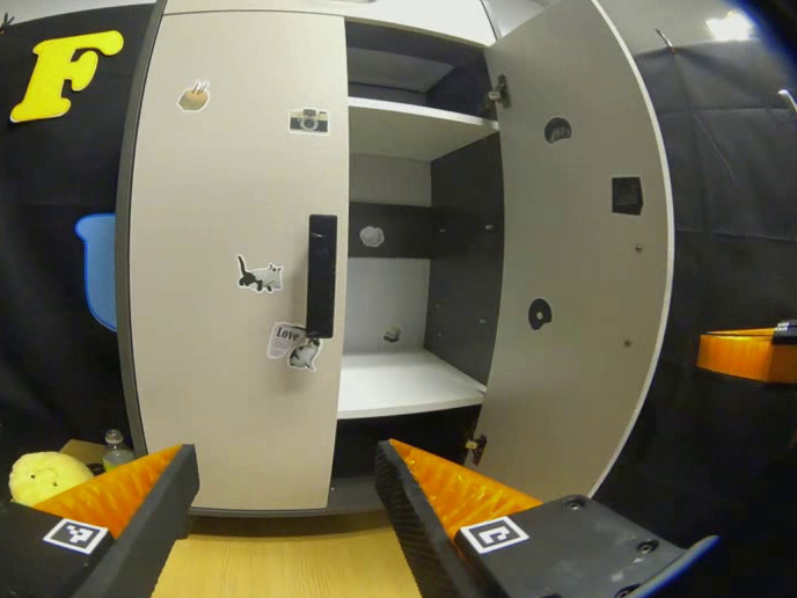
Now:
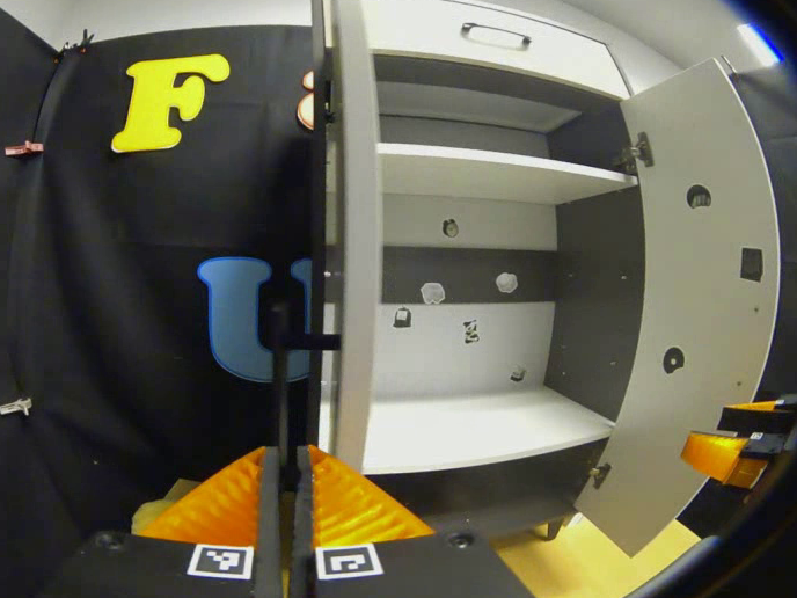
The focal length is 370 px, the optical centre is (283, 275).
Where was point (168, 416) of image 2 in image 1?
[54, 374]
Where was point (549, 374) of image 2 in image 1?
[428, 336]
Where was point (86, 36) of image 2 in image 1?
[6, 19]
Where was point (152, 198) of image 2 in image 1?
[40, 163]
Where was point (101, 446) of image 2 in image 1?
[0, 407]
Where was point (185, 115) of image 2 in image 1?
[76, 86]
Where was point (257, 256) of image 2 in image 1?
hidden
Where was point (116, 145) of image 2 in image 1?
[14, 116]
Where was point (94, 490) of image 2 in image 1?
[0, 454]
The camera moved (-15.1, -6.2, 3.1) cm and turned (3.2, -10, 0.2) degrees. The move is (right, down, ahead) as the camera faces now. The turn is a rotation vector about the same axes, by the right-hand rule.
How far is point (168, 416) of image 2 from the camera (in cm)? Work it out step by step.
In image 1: (54, 374)
Lens distortion: too large to triangulate
Depth ≈ 81.6 cm
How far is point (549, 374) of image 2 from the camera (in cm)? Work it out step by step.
In image 1: (428, 336)
Lens distortion: too large to triangulate
Depth ≈ 63.4 cm
